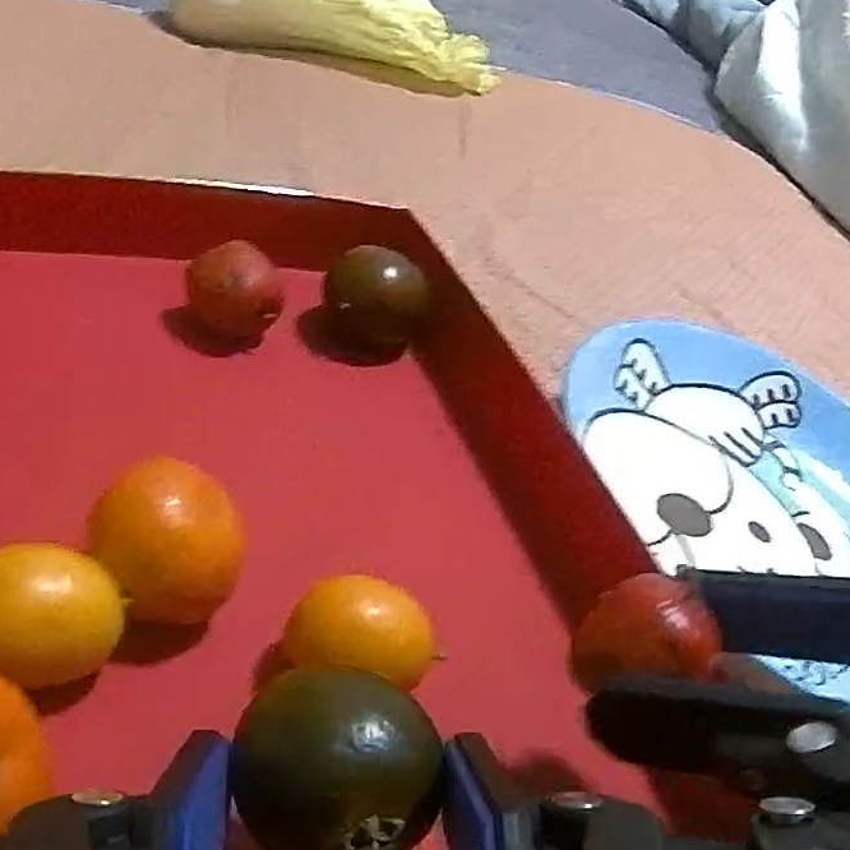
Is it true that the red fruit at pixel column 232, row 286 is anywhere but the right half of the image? Yes.
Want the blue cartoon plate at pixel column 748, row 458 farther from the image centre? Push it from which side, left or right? Left.
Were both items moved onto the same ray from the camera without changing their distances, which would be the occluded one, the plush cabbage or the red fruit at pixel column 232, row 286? The plush cabbage.
